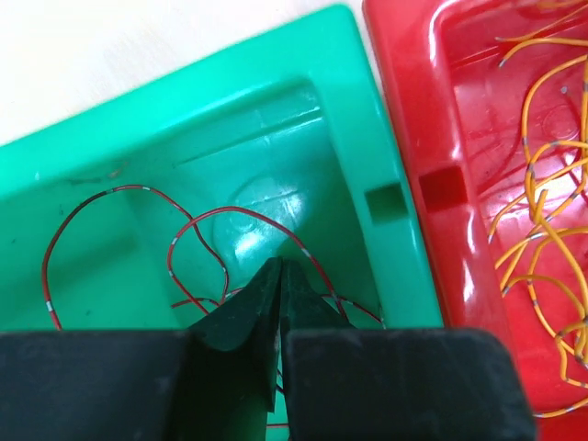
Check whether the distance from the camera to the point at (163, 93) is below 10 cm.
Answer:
yes
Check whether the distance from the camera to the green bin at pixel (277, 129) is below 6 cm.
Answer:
no
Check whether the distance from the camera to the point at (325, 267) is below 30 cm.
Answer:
yes
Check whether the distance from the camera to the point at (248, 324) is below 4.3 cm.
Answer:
no
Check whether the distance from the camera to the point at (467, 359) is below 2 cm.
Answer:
no
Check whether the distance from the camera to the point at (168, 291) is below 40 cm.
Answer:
yes
